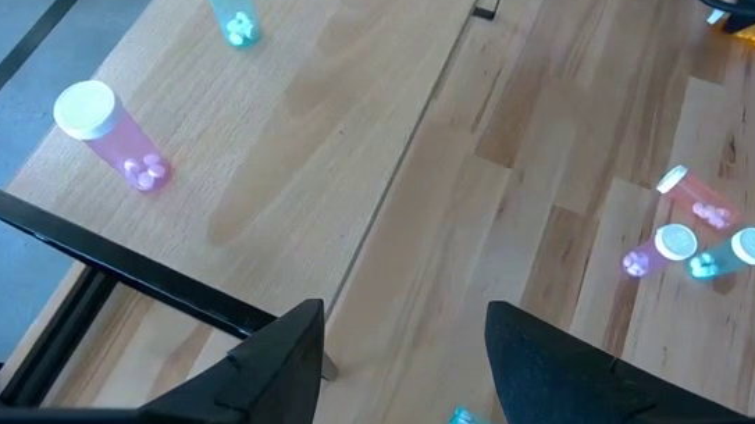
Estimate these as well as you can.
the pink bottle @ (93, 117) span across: 2 cm.
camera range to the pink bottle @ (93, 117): 19 cm.
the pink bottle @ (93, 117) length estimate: 6 cm.
